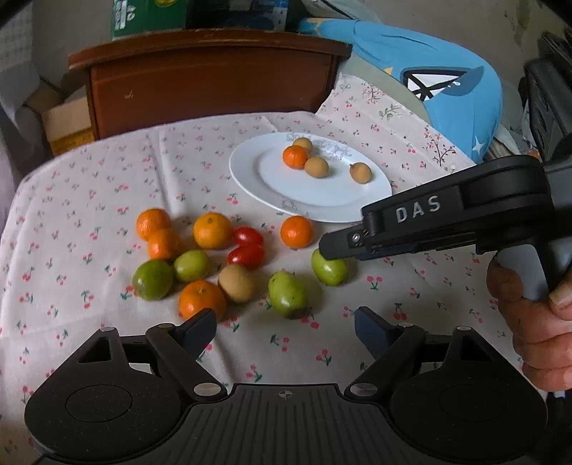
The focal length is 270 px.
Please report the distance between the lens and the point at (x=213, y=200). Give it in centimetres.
26.9 centimetres.
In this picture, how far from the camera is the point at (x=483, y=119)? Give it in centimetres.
25.1 centimetres.
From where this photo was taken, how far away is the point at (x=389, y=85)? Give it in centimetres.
35.3 centimetres.
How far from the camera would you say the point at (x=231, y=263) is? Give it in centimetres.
20.6 centimetres.
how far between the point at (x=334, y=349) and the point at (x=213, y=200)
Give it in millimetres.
188 millimetres.
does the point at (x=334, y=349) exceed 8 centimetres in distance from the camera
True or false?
True.
